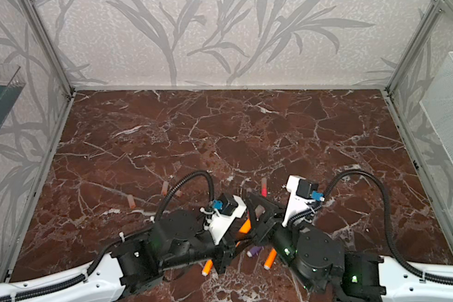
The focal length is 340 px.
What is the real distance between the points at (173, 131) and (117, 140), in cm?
17.9
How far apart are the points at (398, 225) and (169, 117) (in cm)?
75.1
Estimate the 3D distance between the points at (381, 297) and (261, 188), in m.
0.48
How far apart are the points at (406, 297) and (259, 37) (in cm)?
83.1
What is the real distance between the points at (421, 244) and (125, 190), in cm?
81.1
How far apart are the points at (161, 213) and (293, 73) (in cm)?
84.2
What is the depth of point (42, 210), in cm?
94.6
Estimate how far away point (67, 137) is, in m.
1.11
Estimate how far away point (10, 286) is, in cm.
46.2
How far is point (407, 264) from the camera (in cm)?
51.9
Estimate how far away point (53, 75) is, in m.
1.16
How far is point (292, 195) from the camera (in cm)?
61.0
